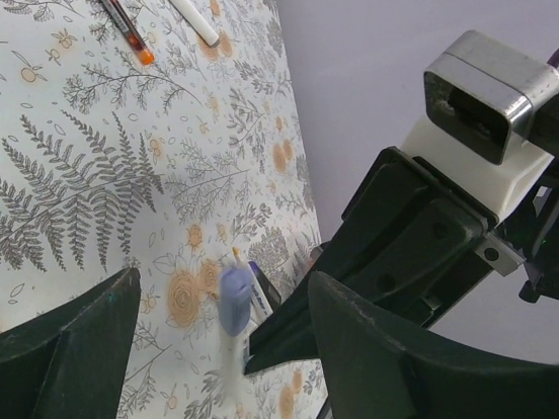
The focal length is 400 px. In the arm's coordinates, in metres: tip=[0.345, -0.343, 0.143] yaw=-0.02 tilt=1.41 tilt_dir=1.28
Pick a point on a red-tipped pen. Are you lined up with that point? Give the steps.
Red-tipped pen: at (122, 24)
Spot straight below the gripper: (27, 308)
Gap right in the picture: about 0.019 m
Gap up in the picture: about 0.209 m
Picture right, in the arm's axes = (cos(yaw), sin(yaw)) = (cos(-0.02), sin(-0.02)) = (1.000, -0.020)
Picture up, in the arm's axes = (-sin(yaw), cos(yaw)) = (0.020, 1.000)
Move = gap right * picture right + gap up * picture up = 0.019 * (1.000, -0.020) + 0.209 * (0.020, 1.000) = (0.023, 0.209) m
Target = tip + move = (0.345, -0.343) + (0.023, 0.209) = (0.368, -0.134) m
Distance to move = sqrt(0.023^2 + 0.209^2) = 0.210 m
Lined up (within 0.02 m)? 0.210 >= 0.02, so no
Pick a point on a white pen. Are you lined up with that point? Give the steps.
White pen: at (189, 10)
Spot straight below the gripper: (27, 308)
Gap right in the picture: about 0.087 m
Gap up in the picture: about 0.292 m
Picture right, in the arm's axes = (cos(yaw), sin(yaw)) = (cos(-0.02), sin(-0.02)) = (1.000, -0.020)
Picture up, in the arm's axes = (-sin(yaw), cos(yaw)) = (0.020, 1.000)
Move = gap right * picture right + gap up * picture up = 0.087 * (1.000, -0.020) + 0.292 * (0.020, 1.000) = (0.093, 0.290) m
Target = tip + move = (0.345, -0.343) + (0.093, 0.290) = (0.438, -0.053) m
Distance to move = sqrt(0.093^2 + 0.290^2) = 0.305 m
Lined up (within 0.02 m)? 0.305 >= 0.02, so no
